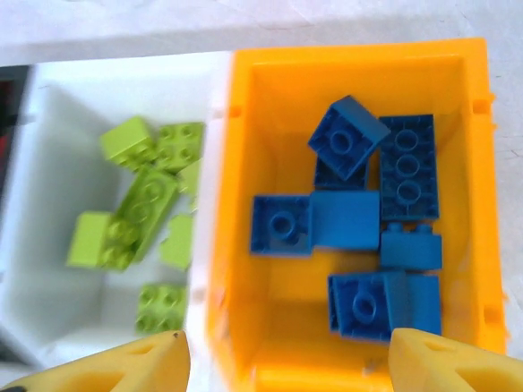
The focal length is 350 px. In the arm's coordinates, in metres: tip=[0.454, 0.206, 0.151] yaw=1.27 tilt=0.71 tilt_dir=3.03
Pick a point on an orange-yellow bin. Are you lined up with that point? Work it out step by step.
Orange-yellow bin: pixel (275, 349)
Where the gripper would land if it went straight down: (320, 321)
Gap right in the picture ≈ -0.025 m
Gap up in the picture ≈ -0.014 m
Picture right, in the arm's axes = (cos(yaw), sin(yaw)) = (cos(1.27), sin(1.27)) = (0.296, 0.955)
Picture up, in the arm's axes = (-sin(yaw), cos(yaw)) = (-0.955, 0.296)
Move = gap right × picture right + gap up × picture up = -0.025 × (0.296, 0.955) + (-0.014) × (-0.955, 0.296) = (0.006, -0.028) m
New position = tip + move = (0.454, 0.206) + (0.006, -0.028) = (0.460, 0.178) m
Length of the move = √(0.006² + (-0.028)²) = 0.029 m
Lined up (within 0.02 m)? 0.029 ≥ 0.02, so no
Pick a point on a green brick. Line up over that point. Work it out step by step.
Green brick: pixel (180, 140)
Where the gripper would land if it went straight down: (320, 321)
Gap right in the picture ≈ -0.090 m
Gap up in the picture ≈ 0.119 m
Picture right, in the arm's axes = (cos(yaw), sin(yaw)) = (cos(1.27), sin(1.27)) = (0.296, 0.955)
Picture up, in the arm's axes = (-sin(yaw), cos(yaw)) = (-0.955, 0.296)
Move = gap right × picture right + gap up × picture up = -0.090 × (0.296, 0.955) + 0.119 × (-0.955, 0.296) = (-0.140, -0.051) m
New position = tip + move = (0.454, 0.206) + (-0.140, -0.051) = (0.314, 0.155) m
Length of the move = √((-0.140)² + (-0.051)²) = 0.149 m
Lined up to begin with (within 0.02 m)? 0.149 ≥ 0.02, so no
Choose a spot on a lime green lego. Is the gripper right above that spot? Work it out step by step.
Lime green lego: pixel (128, 145)
Where the gripper would land if it went straight down: (320, 321)
Gap right in the picture ≈ -0.122 m
Gap up in the picture ≈ 0.113 m
Picture right, in the arm's axes = (cos(yaw), sin(yaw)) = (cos(1.27), sin(1.27)) = (0.296, 0.955)
Picture up, in the arm's axes = (-sin(yaw), cos(yaw)) = (-0.955, 0.296)
Move = gap right × picture right + gap up × picture up = -0.122 × (0.296, 0.955) + 0.113 × (-0.955, 0.296) = (-0.144, -0.083) m
New position = tip + move = (0.454, 0.206) + (-0.144, -0.083) = (0.310, 0.123) m
Length of the move = √((-0.144)² + (-0.083)²) = 0.166 m
Lined up (within 0.02 m)? 0.166 ≥ 0.02, so no
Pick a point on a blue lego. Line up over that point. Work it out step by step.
Blue lego: pixel (347, 136)
Where the gripper would land if it went straight down: (320, 321)
Gap right in the picture ≈ 0.020 m
Gap up in the picture ≈ 0.098 m
Picture right, in the arm's axes = (cos(yaw), sin(yaw)) = (cos(1.27), sin(1.27)) = (0.296, 0.955)
Picture up, in the arm's axes = (-sin(yaw), cos(yaw)) = (-0.955, 0.296)
Move = gap right × picture right + gap up × picture up = 0.020 × (0.296, 0.955) + 0.098 × (-0.955, 0.296) = (-0.088, 0.048) m
New position = tip + move = (0.454, 0.206) + (-0.088, 0.048) = (0.366, 0.254) m
Length of the move = √((-0.088)² + 0.048²) = 0.100 m
Lined up to begin with (within 0.02 m)? 0.100 ≥ 0.02, so no
